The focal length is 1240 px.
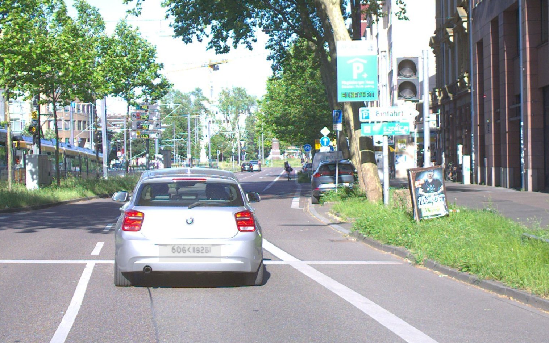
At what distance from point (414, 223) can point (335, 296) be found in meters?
6.39

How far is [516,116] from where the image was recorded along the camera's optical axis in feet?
172

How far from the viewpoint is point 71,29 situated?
162 feet

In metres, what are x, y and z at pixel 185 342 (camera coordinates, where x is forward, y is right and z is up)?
(10.47, -0.75, -1.44)

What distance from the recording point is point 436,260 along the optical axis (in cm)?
1766

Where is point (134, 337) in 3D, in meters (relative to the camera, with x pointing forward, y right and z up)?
(10.79, -1.22, -1.44)

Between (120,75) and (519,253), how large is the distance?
46287 mm

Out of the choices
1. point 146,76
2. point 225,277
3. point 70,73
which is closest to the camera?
point 225,277

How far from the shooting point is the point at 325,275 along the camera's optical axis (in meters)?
16.5

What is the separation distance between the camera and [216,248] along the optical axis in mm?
13626

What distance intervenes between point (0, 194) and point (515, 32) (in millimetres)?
24341

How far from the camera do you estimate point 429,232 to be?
2020 centimetres

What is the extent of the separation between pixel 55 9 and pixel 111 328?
4064cm

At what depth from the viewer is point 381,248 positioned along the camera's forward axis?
70.4 ft

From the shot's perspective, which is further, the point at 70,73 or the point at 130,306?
the point at 70,73

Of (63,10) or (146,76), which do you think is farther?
(146,76)

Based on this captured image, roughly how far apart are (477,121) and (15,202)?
3491 centimetres

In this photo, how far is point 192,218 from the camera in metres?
13.7

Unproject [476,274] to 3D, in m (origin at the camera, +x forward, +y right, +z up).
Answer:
(15.64, 2.53, -1.28)

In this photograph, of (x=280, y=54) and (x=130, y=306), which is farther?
(x=280, y=54)

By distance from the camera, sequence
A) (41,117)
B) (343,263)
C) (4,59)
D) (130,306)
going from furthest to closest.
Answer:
1. (41,117)
2. (4,59)
3. (343,263)
4. (130,306)

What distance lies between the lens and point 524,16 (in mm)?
52209

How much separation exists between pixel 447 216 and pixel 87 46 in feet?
102
